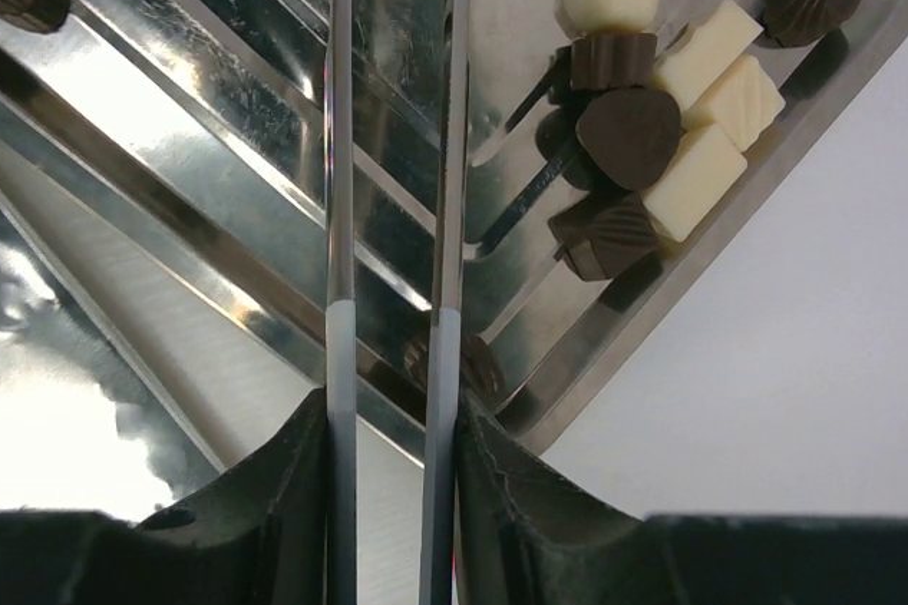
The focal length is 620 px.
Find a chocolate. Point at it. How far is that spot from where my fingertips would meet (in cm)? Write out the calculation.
Where the fingertips would meet: pixel (393, 400), depth: about 15.0 cm
Chocolate: pixel (798, 23), depth: about 21.3 cm
Forward = object depth - fingertip depth = 21.3 - 15.0 = 6.3 cm
Right of the fingertips: about 14.0 cm
Down from the fingertips: about -12.3 cm
Straight-line distance = sqrt(forward^2 + right^2 + down^2) = sqrt(6.3^2 + 14.0^2 + (-12.3)^2) = 19.7 cm
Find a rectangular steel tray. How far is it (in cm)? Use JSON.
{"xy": [164, 95], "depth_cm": 18.4}
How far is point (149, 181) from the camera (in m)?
0.188
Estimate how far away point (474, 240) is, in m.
0.212
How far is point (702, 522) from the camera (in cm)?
3.4
